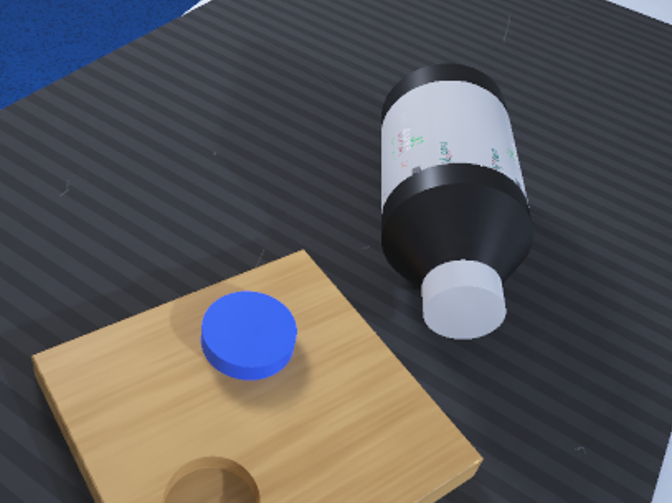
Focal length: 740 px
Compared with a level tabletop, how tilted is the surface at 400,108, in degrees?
59 deg

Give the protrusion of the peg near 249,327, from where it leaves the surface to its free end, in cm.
0.8 centimetres

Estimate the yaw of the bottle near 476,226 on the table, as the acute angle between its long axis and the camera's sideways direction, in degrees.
87 deg

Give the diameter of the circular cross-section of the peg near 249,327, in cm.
3.5 centimetres

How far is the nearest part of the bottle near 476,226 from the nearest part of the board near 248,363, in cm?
1.7 centimetres

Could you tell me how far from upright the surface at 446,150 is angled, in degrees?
70 deg

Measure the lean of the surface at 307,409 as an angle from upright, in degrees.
90 deg

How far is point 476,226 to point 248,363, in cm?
9.9 centimetres

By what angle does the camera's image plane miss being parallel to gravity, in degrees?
45 deg

